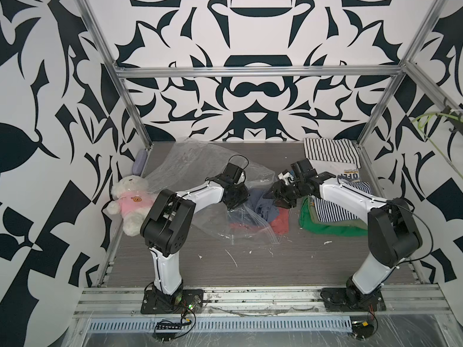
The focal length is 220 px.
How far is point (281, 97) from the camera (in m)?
1.058
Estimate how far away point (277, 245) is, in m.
0.873
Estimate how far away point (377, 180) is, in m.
1.134
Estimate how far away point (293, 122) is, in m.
1.173
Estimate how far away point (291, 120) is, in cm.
117.2
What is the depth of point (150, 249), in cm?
54.0
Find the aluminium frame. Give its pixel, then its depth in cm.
(359, 315), 74.1 cm
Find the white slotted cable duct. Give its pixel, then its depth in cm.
(198, 324), 71.4 cm
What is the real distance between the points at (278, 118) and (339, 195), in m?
0.652
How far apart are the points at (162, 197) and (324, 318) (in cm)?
64.5
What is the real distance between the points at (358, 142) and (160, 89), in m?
1.064
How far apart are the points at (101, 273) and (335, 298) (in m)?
0.855
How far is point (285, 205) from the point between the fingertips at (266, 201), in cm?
8.5
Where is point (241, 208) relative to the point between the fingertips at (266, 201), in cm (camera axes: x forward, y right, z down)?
2.6, -9.7, 3.0
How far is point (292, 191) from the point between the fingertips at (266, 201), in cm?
13.2
